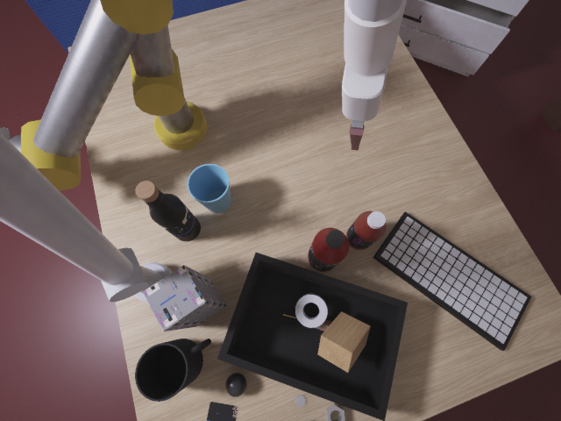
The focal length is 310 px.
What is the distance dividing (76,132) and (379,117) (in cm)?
66.2

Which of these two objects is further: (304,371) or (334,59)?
(334,59)

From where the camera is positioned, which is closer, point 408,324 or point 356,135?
point 356,135

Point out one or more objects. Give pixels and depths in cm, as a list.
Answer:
- block [344, 341]: 53.9 cm
- bottle [366, 230]: 58.5 cm
- ball [236, 384]: 56.8 cm

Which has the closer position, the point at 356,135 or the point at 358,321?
the point at 356,135

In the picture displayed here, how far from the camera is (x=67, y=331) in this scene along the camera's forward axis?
4.072 ft

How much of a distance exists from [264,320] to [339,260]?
210 mm

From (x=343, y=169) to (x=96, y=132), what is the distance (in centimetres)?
61.7

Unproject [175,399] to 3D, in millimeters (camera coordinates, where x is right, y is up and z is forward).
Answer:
(-200, -360, 595)

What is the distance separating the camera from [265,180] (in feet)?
2.425

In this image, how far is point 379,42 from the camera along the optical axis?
0.933 feet

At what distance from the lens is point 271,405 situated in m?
0.592

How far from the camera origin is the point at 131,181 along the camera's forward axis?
738 millimetres

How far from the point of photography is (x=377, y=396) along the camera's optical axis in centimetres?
55.0

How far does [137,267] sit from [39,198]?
291 mm

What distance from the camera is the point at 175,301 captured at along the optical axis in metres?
0.468

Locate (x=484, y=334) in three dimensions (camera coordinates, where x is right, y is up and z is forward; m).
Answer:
(0.404, -0.246, 0.619)

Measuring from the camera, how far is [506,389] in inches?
46.29
